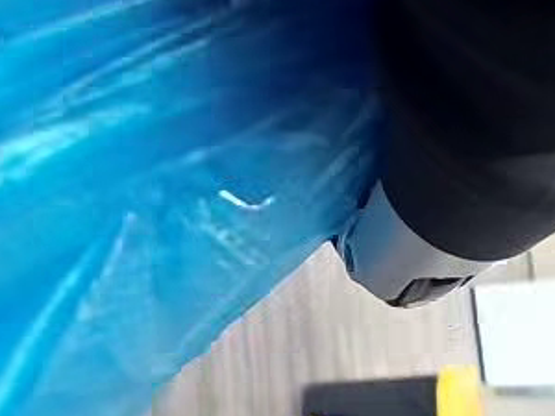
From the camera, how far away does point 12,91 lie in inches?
3.60

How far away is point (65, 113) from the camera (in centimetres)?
9.4

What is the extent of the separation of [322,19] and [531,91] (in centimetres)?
4.3

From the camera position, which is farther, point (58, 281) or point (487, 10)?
point (58, 281)

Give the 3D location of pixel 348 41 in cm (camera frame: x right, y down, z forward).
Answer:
(1.3, -3.0, 10.0)

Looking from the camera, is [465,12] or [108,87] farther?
[108,87]

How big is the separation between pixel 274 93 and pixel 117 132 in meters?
0.026

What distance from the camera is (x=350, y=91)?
0.342ft

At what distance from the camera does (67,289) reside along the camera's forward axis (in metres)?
0.100

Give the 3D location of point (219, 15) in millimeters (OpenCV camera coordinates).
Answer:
(-9, -32, 97)

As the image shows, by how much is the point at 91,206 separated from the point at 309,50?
0.044 metres

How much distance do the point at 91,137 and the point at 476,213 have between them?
0.212 ft

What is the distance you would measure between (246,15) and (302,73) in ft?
0.043

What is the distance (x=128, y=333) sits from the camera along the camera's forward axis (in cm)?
10.7

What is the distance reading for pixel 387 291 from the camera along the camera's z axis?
150 millimetres

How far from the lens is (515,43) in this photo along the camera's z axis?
0.066 meters

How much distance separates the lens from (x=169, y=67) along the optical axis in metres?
0.096

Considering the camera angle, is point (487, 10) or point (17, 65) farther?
point (17, 65)

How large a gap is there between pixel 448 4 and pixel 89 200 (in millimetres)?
64

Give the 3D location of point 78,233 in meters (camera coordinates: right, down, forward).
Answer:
(-0.031, 0.004, 0.099)

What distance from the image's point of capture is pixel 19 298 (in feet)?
0.322
